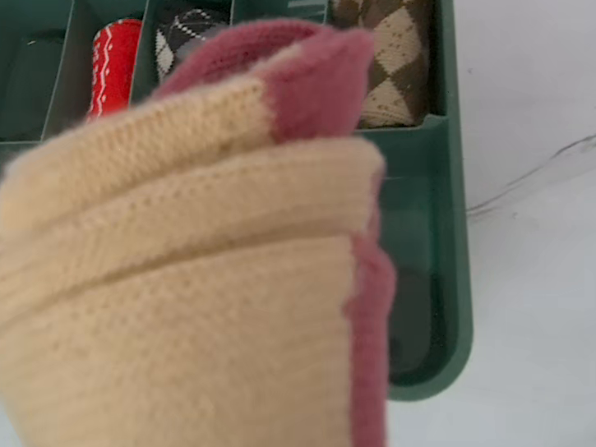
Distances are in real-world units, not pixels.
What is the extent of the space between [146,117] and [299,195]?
0.061 ft

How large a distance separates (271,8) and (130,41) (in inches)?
3.85

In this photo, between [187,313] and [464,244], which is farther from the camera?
[464,244]

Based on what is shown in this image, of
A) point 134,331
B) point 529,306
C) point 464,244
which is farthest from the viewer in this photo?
point 529,306

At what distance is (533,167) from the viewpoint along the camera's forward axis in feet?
1.107

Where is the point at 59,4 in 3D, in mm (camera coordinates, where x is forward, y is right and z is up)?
(362, -171, 147)

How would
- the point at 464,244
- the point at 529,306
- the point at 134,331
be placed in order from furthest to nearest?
the point at 529,306, the point at 464,244, the point at 134,331

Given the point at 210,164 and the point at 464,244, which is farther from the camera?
the point at 464,244

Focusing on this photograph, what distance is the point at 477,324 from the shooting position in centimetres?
32.2

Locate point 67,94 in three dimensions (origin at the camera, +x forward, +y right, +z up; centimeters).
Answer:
(34.2, -15.3, 8.0)

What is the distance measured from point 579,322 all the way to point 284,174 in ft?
0.973

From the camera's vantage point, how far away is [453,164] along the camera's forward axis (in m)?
0.256

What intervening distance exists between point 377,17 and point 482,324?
165 millimetres

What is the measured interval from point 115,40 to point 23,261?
0.327 meters

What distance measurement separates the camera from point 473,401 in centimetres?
31.4

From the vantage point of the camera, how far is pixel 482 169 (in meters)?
0.343

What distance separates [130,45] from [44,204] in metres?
0.320

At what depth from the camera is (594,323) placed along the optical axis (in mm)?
313

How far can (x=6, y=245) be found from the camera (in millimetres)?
61

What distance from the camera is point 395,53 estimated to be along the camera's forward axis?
0.289 m

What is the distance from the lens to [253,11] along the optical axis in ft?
1.172

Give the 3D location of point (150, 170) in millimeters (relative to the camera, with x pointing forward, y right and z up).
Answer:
(58, -16, 6)
